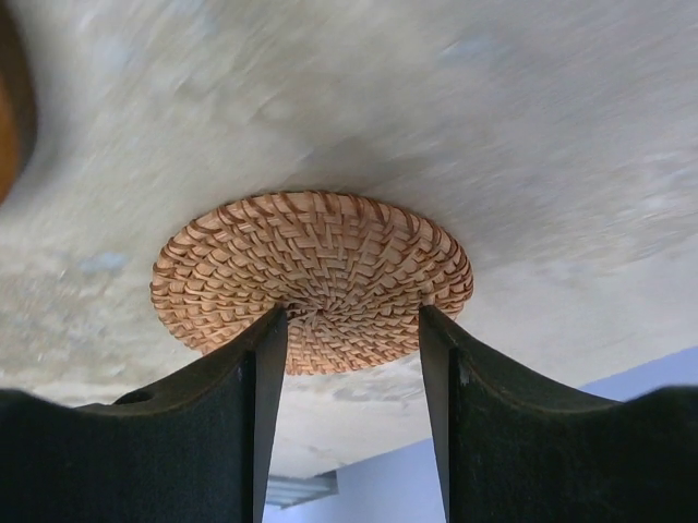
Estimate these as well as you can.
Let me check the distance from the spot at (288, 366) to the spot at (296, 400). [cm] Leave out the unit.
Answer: 6.2
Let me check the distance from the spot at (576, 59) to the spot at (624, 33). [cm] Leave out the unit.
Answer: 0.9
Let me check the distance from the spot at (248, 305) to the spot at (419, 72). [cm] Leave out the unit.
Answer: 9.1
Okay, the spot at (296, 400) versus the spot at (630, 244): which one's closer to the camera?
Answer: spot at (630, 244)
